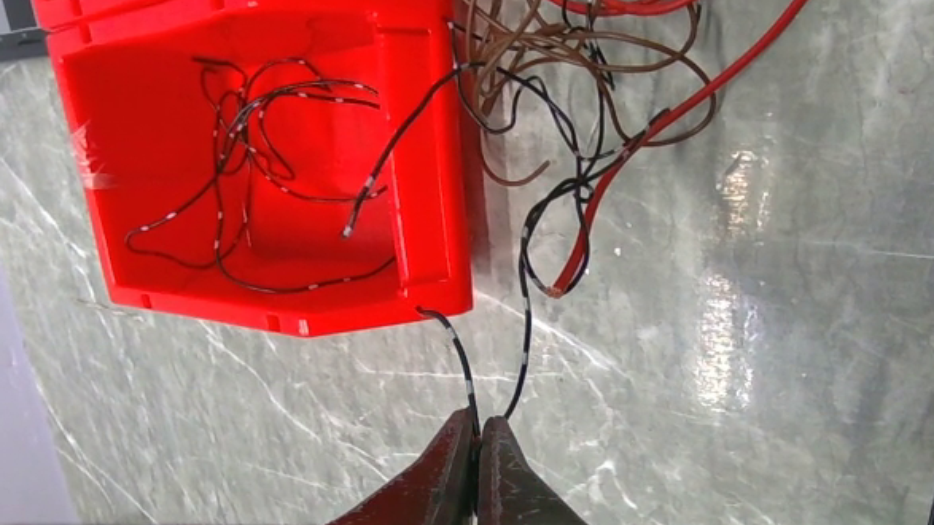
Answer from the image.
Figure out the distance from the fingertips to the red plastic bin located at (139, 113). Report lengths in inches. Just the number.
10.1

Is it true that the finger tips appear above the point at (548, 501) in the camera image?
yes

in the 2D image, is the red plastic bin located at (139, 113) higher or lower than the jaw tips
higher

